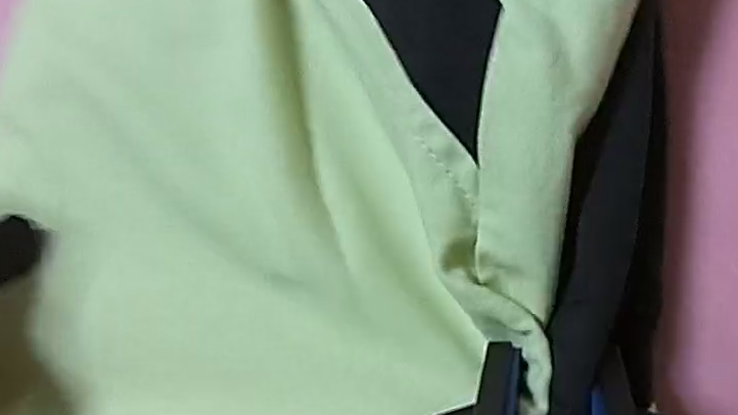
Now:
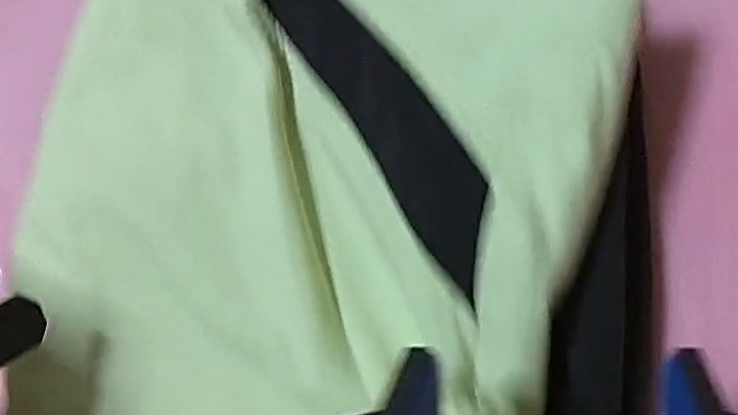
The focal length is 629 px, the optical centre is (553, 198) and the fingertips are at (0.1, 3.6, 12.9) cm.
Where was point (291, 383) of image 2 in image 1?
[261, 264]
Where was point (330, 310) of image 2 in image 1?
[308, 173]
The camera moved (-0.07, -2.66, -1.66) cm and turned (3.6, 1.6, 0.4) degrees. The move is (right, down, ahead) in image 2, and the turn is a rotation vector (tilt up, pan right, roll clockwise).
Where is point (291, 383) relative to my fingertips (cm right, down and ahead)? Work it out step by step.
Same point in image 1: (261, 264)
Lens distortion: too large to triangulate
Estimated depth ≈ 17.6 cm
Right of the camera ≈ -8.1 cm
Down from the camera ≈ 5.7 cm
From the fingertips = (right, down, depth) − fingertips = (-8.1, 5.7, 17.6) − (0.1, 3.6, 12.9) = (-8.2, 2.1, 4.7) cm
Would closing now pinch that exact spot? no
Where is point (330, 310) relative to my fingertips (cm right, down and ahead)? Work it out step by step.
Same point in image 1: (308, 173)
Lens distortion: too large to triangulate
Estimated depth ≈ 17.7 cm
Right of the camera ≈ -6.7 cm
Down from the camera ≈ 3.3 cm
From the fingertips = (right, down, depth) − fingertips = (-6.7, 3.3, 17.7) − (0.1, 3.6, 12.9) = (-6.8, -0.3, 4.8) cm
Would closing now pinch that exact spot? no
